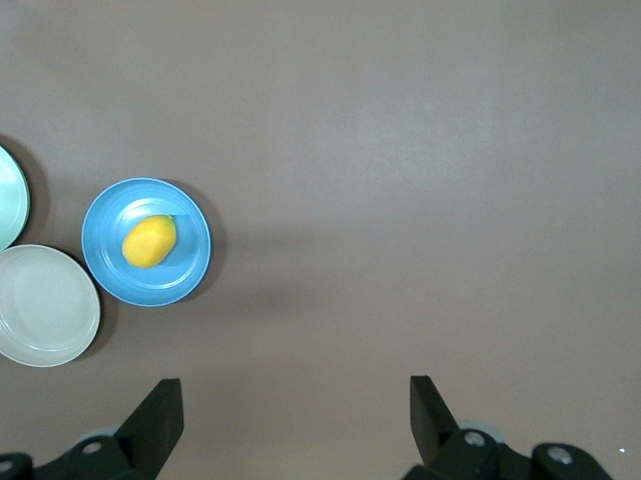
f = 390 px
**Looking at the blue plate at column 134, row 199 and the lemon, which would measure shorter in length if you took a ruler to it?**
the lemon

**To place the blue plate at column 134, row 199 at the horizontal centre of the image, should we move it left or right?**
right

**Should the lemon be slid right or left to be centred horizontally, assuming the camera doesn't move?**
right

